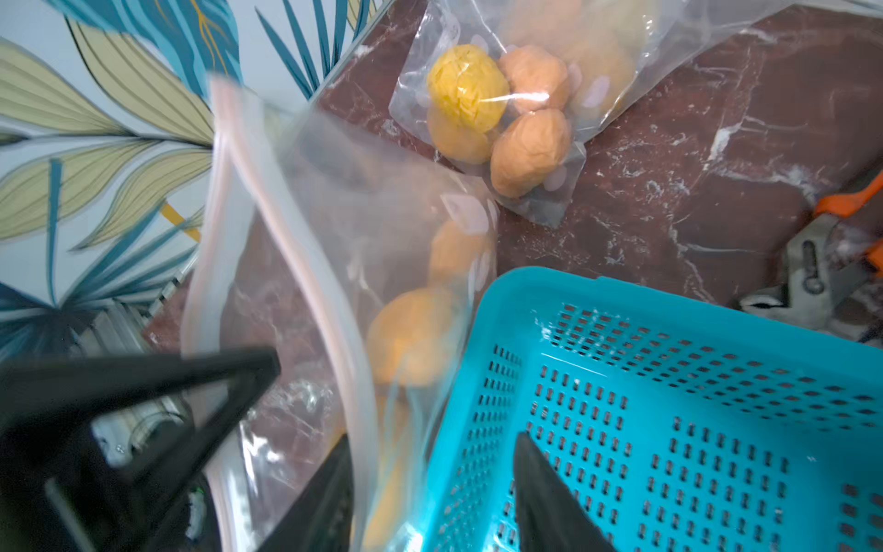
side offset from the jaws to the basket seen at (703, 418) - Right by 201 mm.
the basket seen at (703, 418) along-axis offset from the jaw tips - 101 mm.
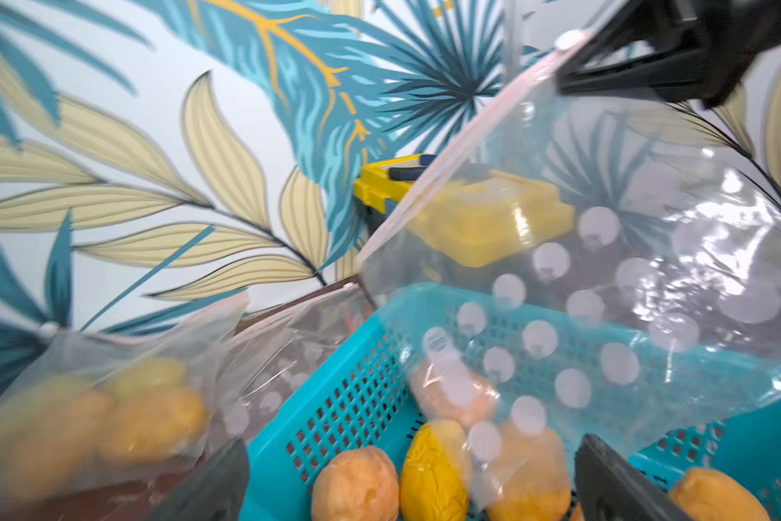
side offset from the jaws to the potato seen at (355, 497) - Left by 38 mm.
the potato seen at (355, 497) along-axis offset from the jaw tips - 70 mm.
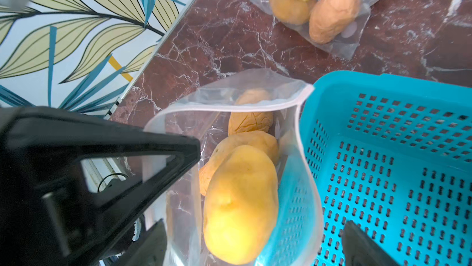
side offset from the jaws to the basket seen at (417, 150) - Right by 207 mm.
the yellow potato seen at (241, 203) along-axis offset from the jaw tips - 46 mm.
